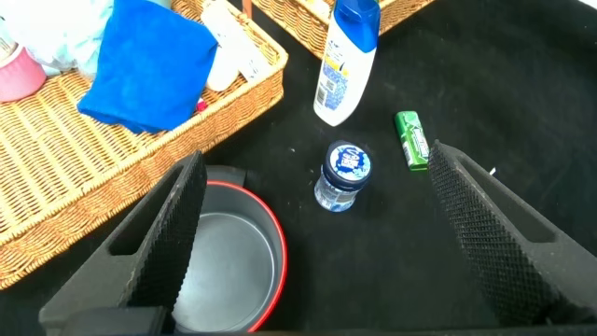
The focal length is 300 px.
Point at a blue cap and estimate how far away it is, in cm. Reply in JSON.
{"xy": [347, 166], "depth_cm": 29.1}
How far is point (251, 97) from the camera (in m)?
0.367
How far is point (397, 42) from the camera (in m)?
0.501
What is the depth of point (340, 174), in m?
0.286
